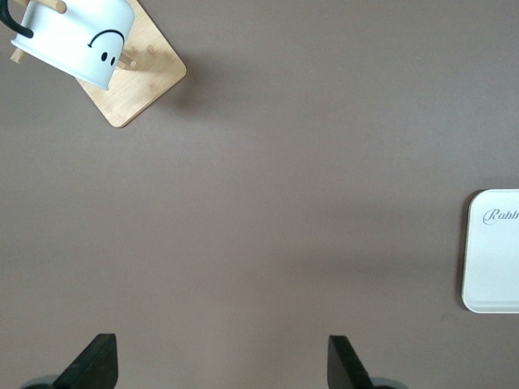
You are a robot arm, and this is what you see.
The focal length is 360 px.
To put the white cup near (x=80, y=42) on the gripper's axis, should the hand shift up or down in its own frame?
up
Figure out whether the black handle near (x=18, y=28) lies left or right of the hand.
left
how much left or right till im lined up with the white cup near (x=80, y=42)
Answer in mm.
142 mm to the left
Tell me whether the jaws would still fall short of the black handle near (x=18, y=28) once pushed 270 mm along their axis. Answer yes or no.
no
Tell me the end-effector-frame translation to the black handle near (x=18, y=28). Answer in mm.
188 mm to the left, 216 mm up and 166 mm forward
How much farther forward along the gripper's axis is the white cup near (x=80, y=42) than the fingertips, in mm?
183 mm
